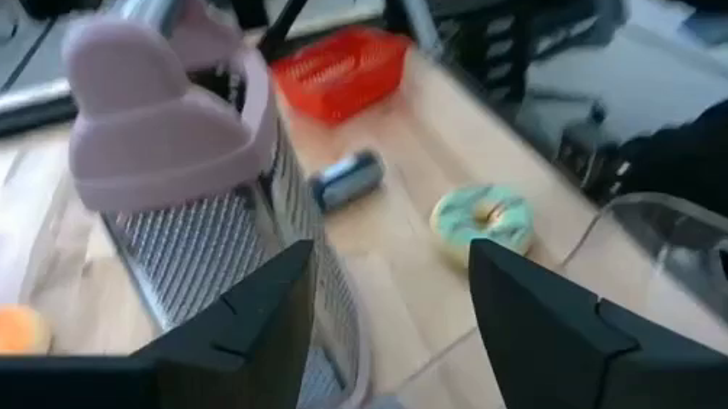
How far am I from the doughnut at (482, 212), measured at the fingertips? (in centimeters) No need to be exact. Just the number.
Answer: 29
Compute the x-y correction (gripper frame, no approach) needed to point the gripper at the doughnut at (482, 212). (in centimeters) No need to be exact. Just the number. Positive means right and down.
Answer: [9, 10]
